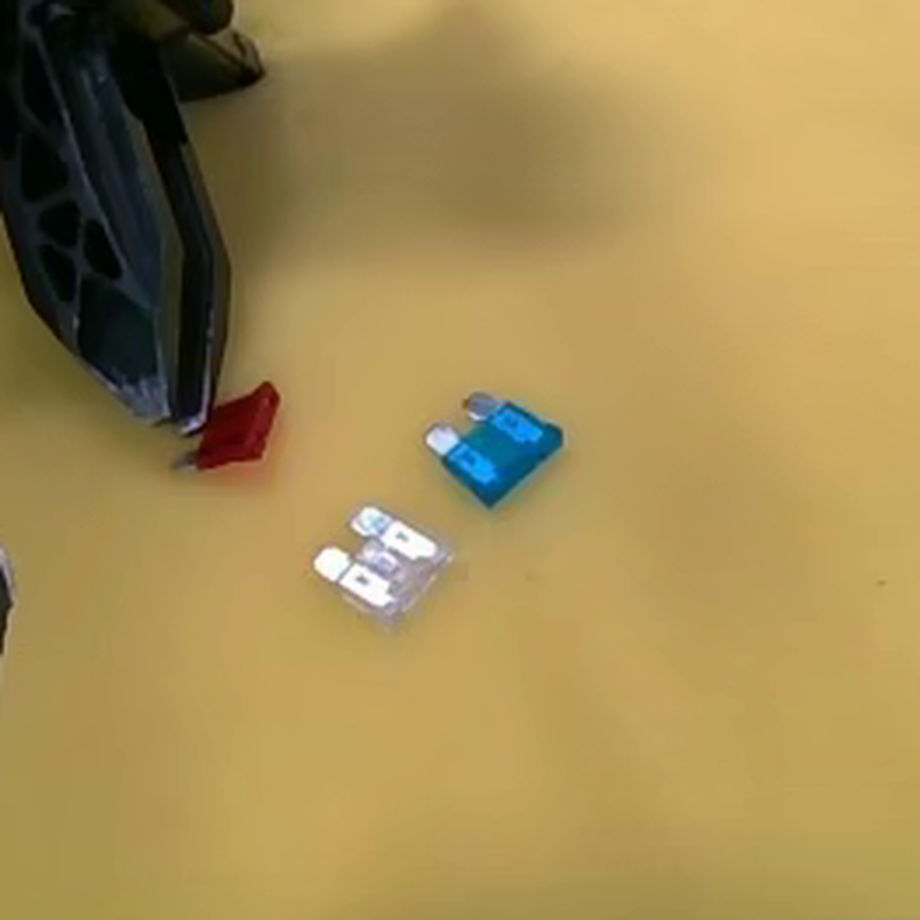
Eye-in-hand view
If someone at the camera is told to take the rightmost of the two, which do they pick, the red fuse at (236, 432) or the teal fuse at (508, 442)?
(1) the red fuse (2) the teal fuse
(2)
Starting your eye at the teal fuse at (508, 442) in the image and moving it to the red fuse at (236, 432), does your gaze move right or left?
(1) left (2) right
(1)
